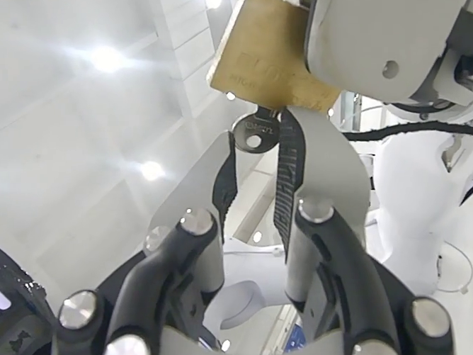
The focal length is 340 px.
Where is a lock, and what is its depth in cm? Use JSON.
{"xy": [258, 64], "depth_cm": 12.0}
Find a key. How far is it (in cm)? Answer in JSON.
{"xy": [255, 132], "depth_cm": 14.1}
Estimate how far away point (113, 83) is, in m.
3.632
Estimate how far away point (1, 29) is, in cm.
267.3
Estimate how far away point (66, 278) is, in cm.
366.5
